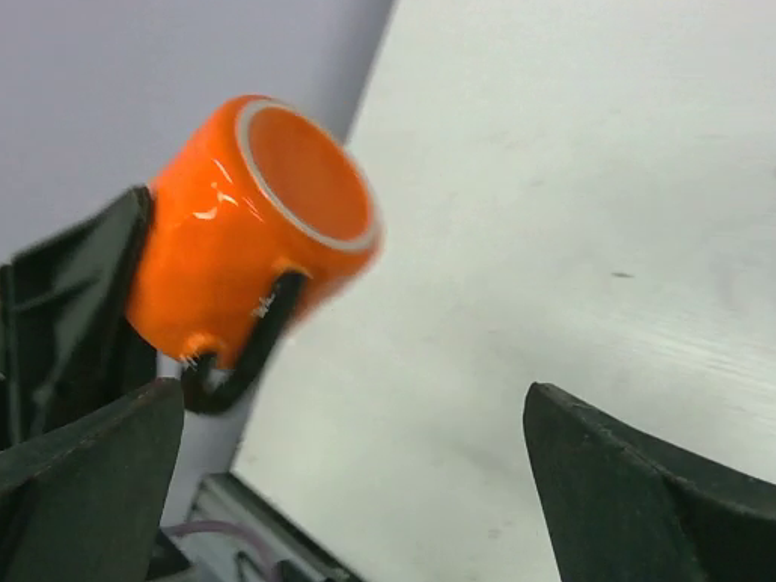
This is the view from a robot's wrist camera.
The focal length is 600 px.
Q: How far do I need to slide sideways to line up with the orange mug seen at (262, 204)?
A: Approximately 3.2 cm left.
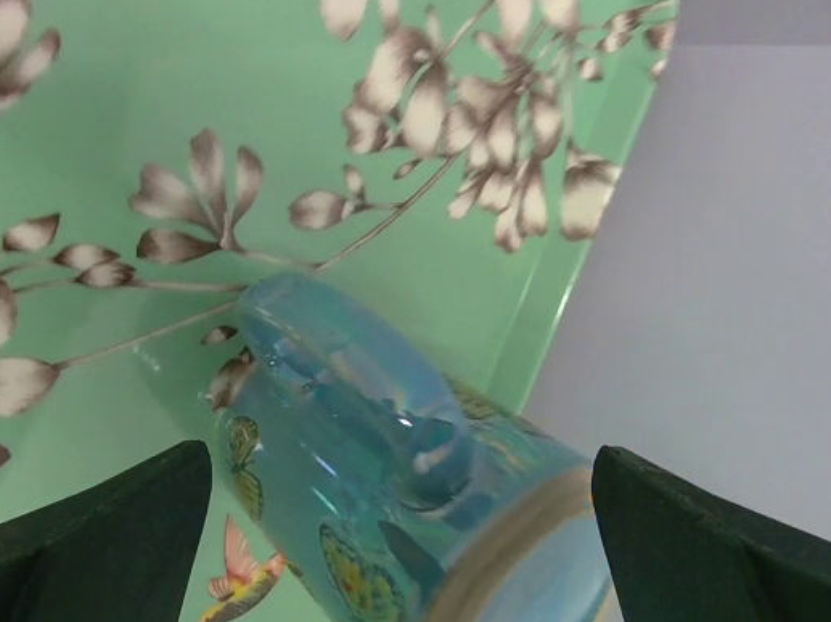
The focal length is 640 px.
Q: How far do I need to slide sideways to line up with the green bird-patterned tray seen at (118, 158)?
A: Approximately 7.6 cm left.
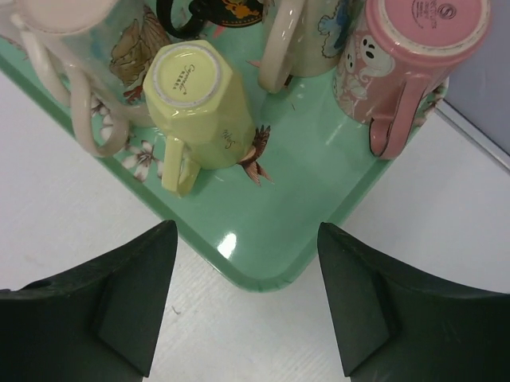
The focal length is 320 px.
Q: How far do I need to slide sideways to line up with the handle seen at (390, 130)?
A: Approximately 11.4 cm right.
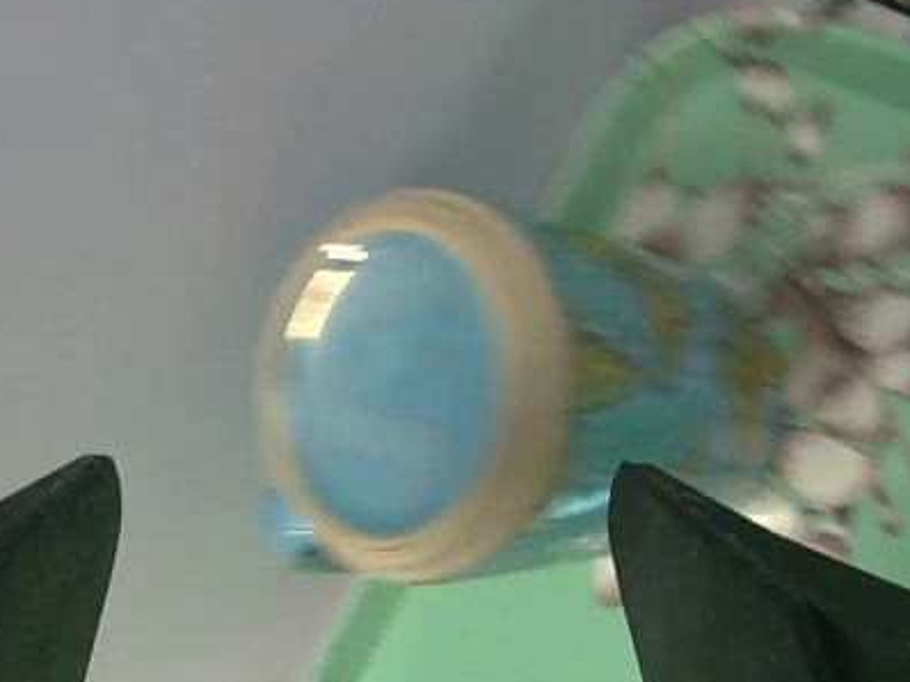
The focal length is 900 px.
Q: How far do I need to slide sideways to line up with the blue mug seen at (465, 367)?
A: Approximately 1.9 cm right.
